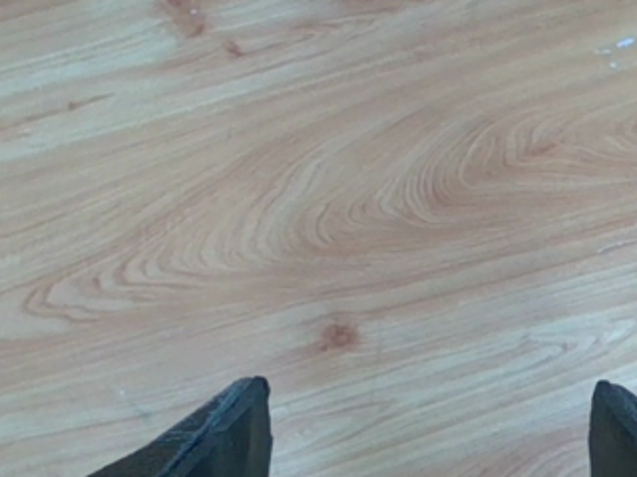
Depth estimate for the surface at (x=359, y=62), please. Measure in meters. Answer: 0.409
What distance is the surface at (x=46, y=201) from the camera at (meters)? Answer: 0.398
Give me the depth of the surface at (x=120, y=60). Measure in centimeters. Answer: 41.2
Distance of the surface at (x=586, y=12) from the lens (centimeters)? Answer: 41.2
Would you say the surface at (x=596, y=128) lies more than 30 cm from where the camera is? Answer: Yes
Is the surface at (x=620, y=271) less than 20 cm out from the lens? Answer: No
